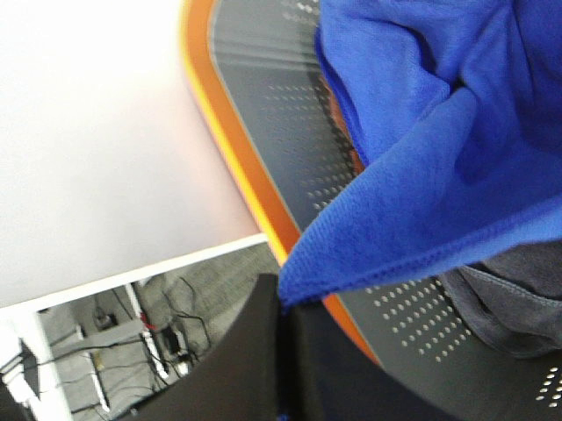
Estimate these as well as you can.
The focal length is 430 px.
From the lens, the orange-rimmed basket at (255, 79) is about 0.369 m away.
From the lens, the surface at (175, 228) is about 0.352 m away.
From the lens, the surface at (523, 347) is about 0.331 m away.
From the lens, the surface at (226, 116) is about 0.328 m away.
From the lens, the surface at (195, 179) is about 0.388 m away.
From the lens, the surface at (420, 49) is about 0.297 m away.
